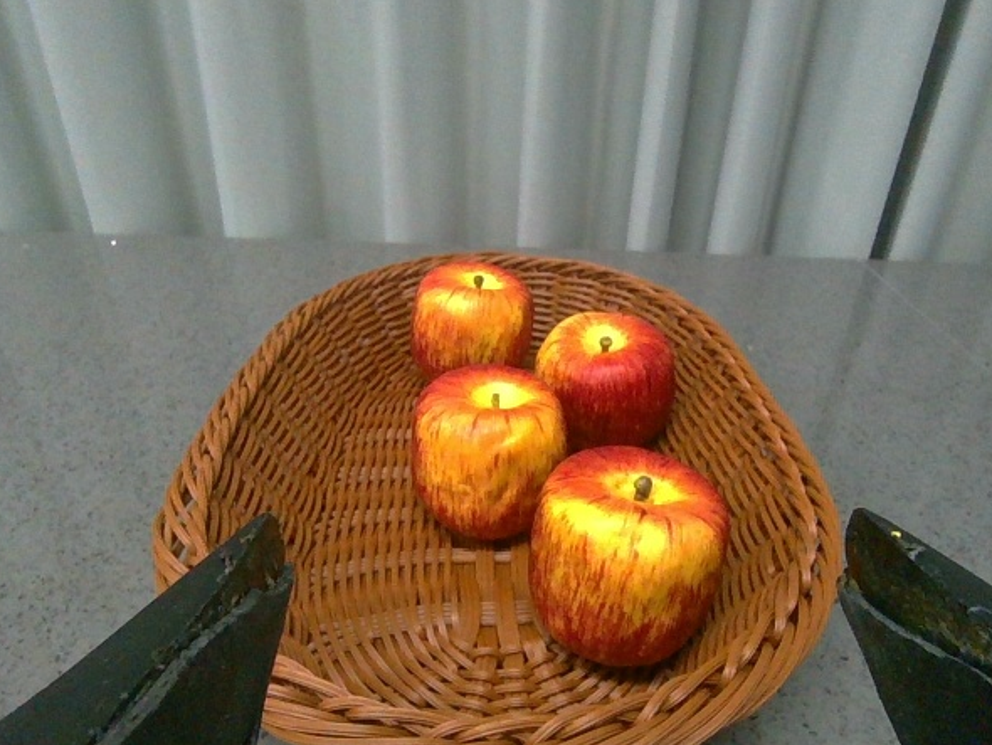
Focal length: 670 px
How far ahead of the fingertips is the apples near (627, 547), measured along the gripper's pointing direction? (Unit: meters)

0.071 meters forward.

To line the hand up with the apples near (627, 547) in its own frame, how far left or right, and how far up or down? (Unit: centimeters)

It's 3.1 centimeters right and 7.9 centimeters down in the gripper's frame.

